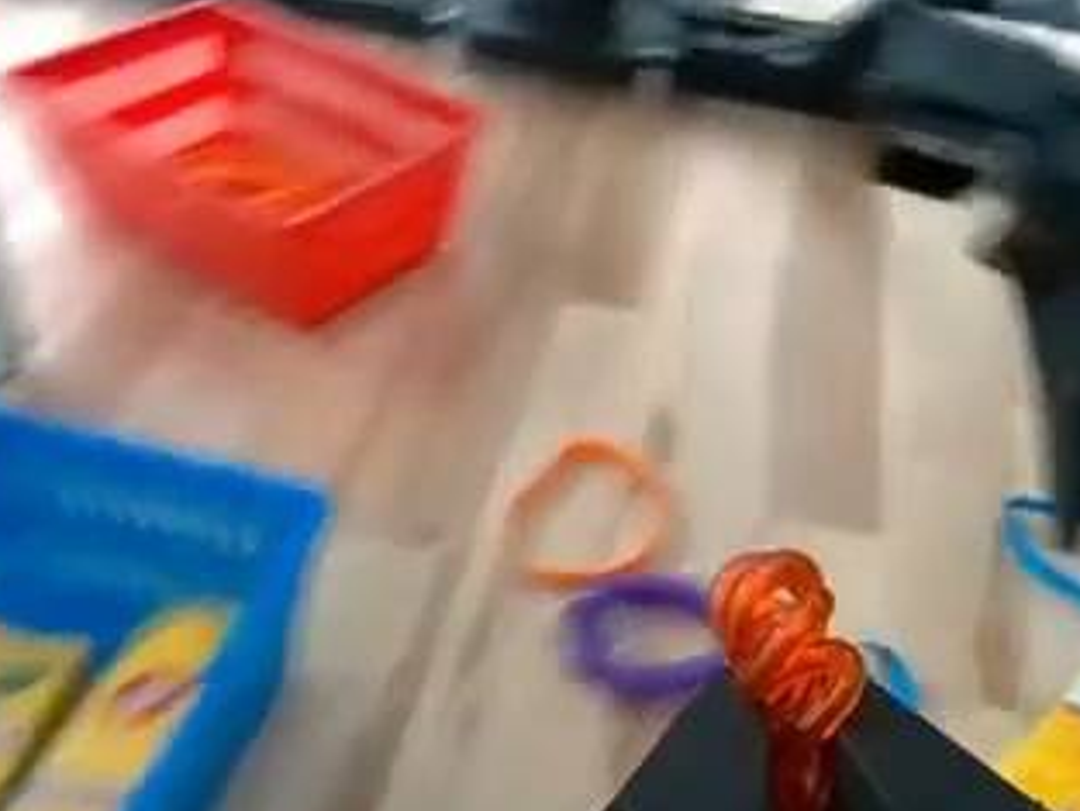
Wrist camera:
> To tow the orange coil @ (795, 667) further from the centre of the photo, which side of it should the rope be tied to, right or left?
right
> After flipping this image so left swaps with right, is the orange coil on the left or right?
left
